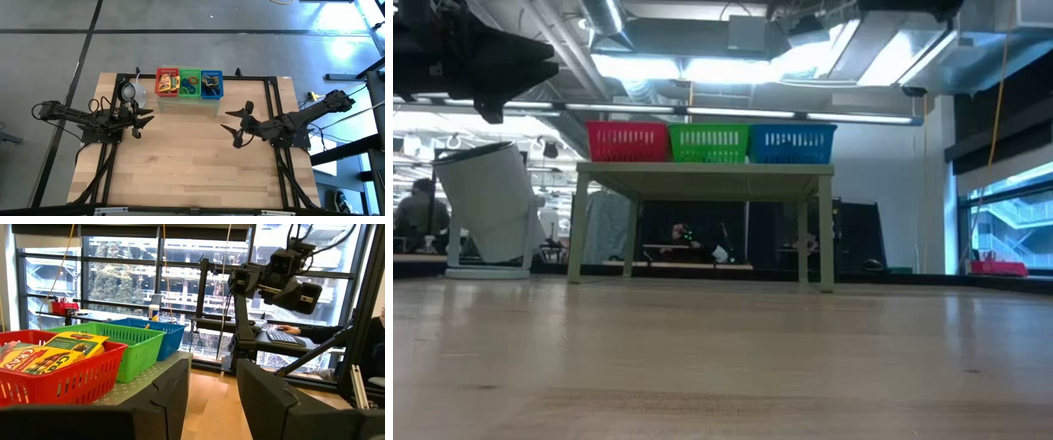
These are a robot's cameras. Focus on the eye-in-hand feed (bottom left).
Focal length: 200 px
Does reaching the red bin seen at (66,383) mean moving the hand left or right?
Left

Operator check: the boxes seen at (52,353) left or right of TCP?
Left

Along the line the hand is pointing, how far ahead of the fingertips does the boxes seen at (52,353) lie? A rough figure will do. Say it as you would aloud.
Eight centimetres

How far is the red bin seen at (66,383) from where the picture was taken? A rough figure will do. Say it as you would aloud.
Sixteen centimetres

